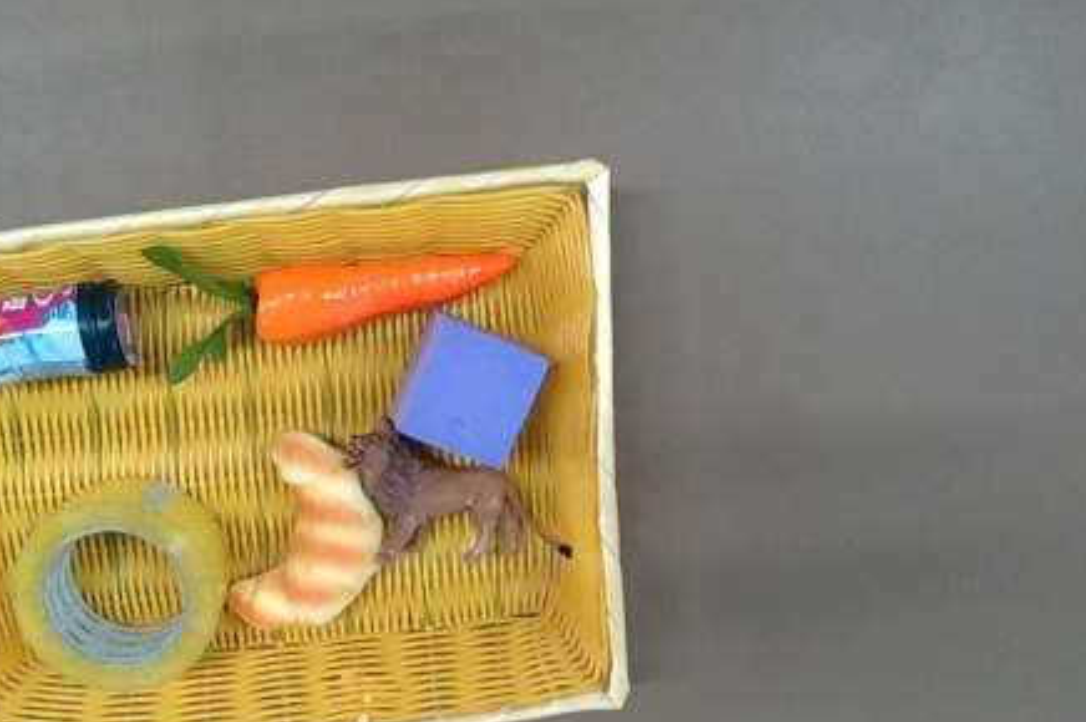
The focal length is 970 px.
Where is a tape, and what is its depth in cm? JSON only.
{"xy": [90, 648], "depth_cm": 53.9}
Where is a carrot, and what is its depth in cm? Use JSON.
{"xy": [302, 304], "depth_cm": 50.3}
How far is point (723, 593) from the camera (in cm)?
58.3
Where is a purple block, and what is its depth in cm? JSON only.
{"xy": [467, 392], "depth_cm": 49.0}
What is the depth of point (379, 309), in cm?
51.5
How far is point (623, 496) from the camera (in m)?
0.567
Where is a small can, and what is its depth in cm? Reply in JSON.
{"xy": [75, 329], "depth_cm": 48.7}
